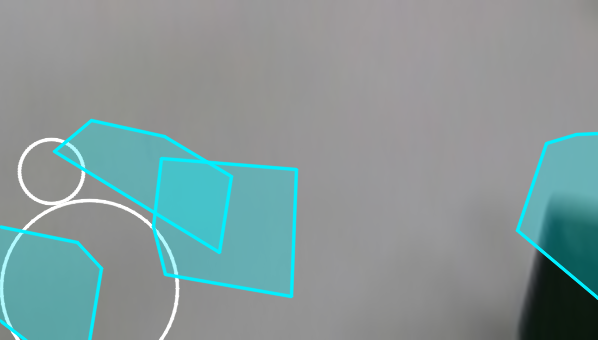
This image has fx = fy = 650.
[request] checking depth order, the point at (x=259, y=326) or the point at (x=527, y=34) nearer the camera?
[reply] point at (x=259, y=326)
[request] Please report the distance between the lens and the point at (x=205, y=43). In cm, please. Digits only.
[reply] 13
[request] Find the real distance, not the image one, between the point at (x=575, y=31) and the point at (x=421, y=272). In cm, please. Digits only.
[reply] 7
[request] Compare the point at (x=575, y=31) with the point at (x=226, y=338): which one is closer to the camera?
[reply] point at (x=226, y=338)
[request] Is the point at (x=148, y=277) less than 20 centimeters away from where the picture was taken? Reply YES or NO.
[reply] YES.
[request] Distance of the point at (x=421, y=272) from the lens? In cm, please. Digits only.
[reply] 11
